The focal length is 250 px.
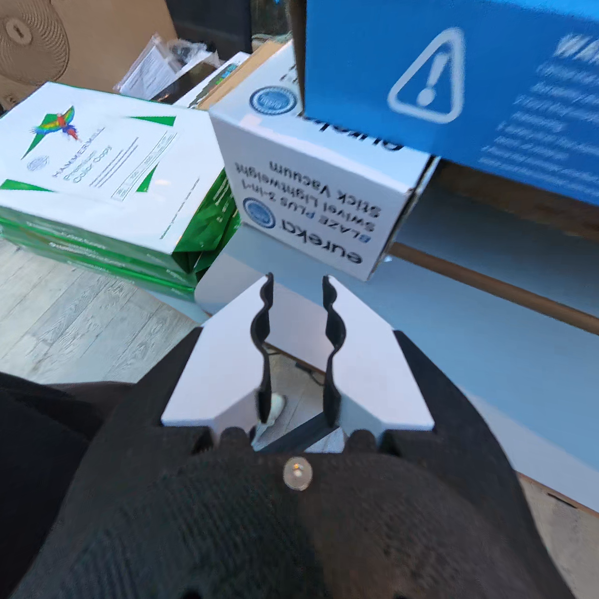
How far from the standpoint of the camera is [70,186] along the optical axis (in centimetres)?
38.0

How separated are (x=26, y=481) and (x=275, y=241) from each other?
0.892ft

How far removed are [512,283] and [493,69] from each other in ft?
0.741

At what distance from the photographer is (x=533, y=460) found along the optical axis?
0.697 feet

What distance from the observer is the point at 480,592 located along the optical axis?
0.037 m

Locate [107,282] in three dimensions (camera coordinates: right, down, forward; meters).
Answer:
(-1.008, -0.088, 1.319)

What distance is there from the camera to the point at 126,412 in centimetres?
6.4

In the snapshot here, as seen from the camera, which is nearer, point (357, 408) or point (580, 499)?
point (357, 408)

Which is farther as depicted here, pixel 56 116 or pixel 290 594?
pixel 56 116

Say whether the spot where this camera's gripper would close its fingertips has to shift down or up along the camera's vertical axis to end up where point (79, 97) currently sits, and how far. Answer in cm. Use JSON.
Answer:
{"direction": "up", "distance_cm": 36.3}

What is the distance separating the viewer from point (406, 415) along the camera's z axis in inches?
2.54

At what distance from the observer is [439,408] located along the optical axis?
66mm

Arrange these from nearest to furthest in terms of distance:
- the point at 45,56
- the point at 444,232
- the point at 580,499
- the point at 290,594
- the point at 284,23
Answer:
1. the point at 290,594
2. the point at 580,499
3. the point at 444,232
4. the point at 45,56
5. the point at 284,23

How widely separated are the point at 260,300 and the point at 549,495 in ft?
4.737

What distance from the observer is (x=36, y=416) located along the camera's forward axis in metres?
0.176

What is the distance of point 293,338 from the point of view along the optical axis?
0.259 m

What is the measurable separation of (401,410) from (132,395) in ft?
0.239

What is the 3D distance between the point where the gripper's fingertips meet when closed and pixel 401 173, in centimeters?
9.9

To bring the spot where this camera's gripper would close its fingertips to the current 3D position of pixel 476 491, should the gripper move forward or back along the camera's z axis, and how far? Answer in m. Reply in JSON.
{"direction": "back", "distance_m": 0.102}

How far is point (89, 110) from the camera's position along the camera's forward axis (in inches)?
17.83

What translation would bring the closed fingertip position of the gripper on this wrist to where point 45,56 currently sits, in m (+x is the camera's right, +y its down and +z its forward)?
(-0.539, -0.500, 0.380)

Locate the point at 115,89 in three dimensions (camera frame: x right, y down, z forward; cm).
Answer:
(-43.5, -49.5, 59.3)

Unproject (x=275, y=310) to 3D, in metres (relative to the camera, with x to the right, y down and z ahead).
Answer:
(-0.026, 0.012, 0.272)

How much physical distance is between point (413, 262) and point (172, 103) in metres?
0.698

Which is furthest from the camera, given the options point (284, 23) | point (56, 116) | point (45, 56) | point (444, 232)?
point (284, 23)

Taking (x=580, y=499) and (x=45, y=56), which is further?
(x=45, y=56)

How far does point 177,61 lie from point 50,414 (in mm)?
920
